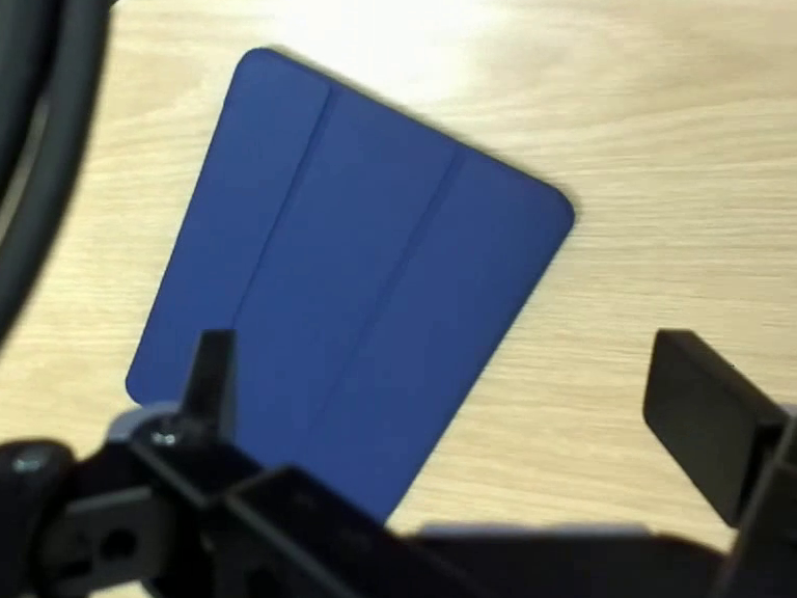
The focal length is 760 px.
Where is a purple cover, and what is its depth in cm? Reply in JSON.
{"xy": [344, 281], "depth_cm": 44.6}
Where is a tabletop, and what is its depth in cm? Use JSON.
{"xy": [718, 157], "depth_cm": 37.3}
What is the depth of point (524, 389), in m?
0.447
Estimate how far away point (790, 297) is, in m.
0.388
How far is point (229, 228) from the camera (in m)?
0.456
